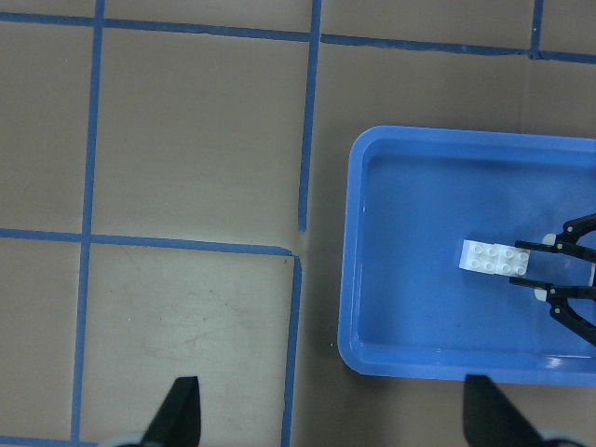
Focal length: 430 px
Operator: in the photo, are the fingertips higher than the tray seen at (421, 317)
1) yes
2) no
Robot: 2) no
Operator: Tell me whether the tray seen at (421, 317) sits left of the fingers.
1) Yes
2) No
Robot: 2) No
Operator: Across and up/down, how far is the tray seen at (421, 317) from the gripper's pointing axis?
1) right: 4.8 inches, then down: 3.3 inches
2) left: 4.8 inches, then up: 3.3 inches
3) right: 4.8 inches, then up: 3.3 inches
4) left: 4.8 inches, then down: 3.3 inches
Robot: 1) right: 4.8 inches, then down: 3.3 inches
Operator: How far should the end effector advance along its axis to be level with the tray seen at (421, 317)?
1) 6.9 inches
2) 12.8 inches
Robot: 2) 12.8 inches
